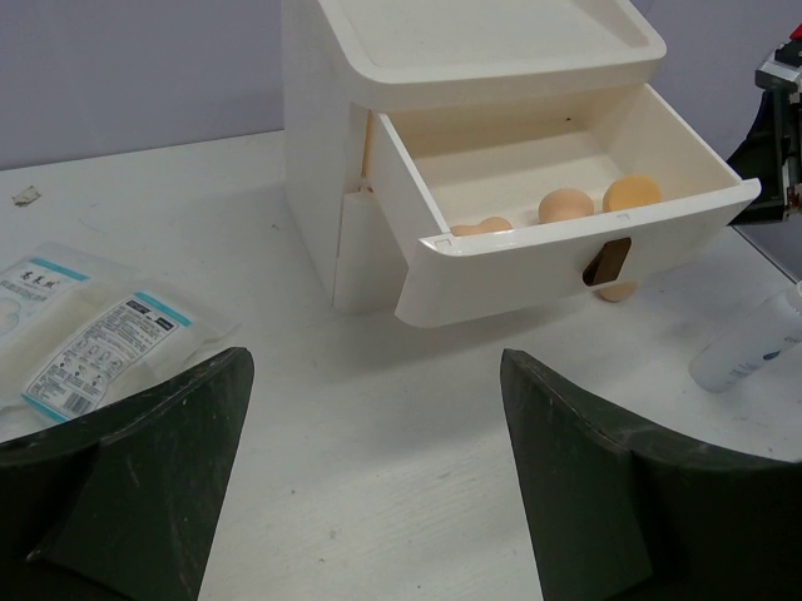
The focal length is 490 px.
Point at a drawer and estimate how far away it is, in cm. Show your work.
Pixel: (444, 168)
Endpoints: (388, 223), (716, 157)
Size in the image = √((716 − 388)² + (223 − 157)²) = 335 px
Actual size ≈ 24.7 cm
Depth = focal length × actual size ÷ size in the image = 490 × 24.7 ÷ 335 = 36.1 cm
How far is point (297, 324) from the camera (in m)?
0.48
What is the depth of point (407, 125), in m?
0.39
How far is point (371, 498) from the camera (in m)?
0.40
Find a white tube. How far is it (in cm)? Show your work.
Pixel: (770, 331)
Endpoints: (741, 322), (767, 362)
Size in the image = √((767 − 741)² + (362 − 322)²) = 48 px
Actual size ≈ 4.2 cm
Depth = focal length × actual size ÷ size in the image = 490 × 4.2 ÷ 48 = 42.9 cm
